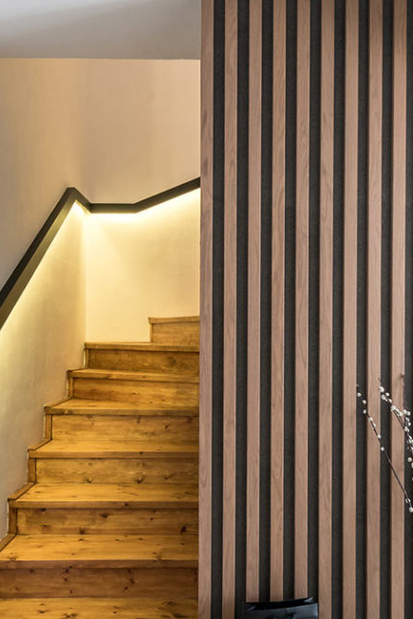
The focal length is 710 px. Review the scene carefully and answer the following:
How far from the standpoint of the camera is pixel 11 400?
3218 millimetres

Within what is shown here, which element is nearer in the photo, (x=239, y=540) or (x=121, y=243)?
(x=239, y=540)

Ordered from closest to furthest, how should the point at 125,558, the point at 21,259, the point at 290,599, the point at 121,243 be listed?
the point at 290,599 < the point at 125,558 < the point at 21,259 < the point at 121,243

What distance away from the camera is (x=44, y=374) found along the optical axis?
12.2 ft

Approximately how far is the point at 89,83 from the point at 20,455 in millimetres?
2587

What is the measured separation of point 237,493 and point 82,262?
2741mm

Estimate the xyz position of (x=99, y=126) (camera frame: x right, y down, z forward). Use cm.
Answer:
(-71, -120, 485)

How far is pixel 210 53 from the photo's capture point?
2.31 m

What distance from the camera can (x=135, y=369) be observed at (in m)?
4.38

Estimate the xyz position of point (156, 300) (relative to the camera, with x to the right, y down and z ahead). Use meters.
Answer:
(-0.34, -0.06, 4.88)

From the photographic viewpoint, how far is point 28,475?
135 inches

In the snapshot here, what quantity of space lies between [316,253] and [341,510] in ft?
2.72

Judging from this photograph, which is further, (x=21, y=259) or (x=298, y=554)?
(x=21, y=259)

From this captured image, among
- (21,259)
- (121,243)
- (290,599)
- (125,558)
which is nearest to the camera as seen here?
(290,599)

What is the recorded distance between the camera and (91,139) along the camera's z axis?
4.78 metres

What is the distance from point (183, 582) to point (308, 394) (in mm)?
1064

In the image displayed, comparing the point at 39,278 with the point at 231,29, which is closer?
the point at 231,29

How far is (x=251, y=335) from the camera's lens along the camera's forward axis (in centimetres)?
225

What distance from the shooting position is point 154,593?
278 cm

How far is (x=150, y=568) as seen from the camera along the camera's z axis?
2.77 metres

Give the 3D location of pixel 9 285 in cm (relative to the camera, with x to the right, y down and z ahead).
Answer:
(-86, -10, 315)

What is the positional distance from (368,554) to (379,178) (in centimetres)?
120

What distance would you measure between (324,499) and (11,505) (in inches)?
61.9
